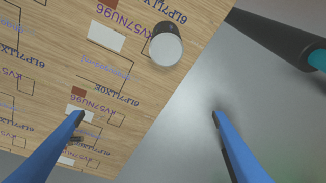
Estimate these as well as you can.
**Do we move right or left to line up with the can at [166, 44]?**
right

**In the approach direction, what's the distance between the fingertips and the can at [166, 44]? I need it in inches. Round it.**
8 inches

